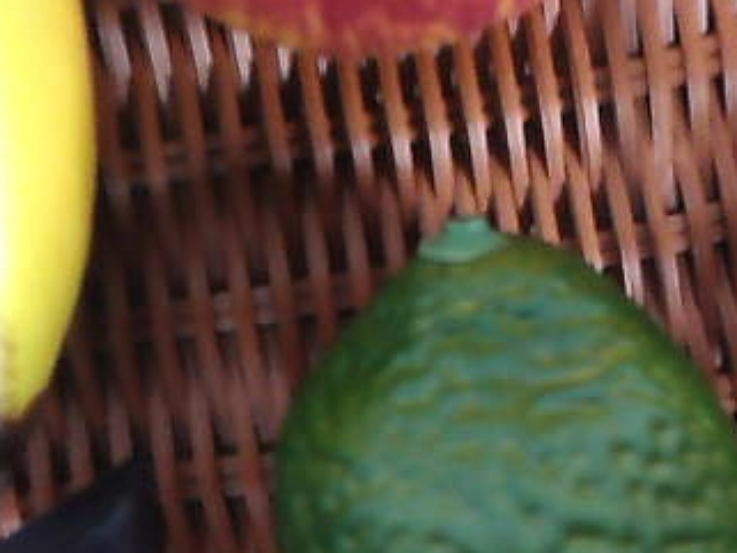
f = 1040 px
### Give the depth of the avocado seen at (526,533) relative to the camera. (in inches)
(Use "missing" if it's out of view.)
Depth: 3.6 inches.

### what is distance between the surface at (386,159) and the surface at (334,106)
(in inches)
Just about 0.4 inches.

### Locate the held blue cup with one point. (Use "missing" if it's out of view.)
missing

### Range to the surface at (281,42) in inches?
About 4.2 inches.

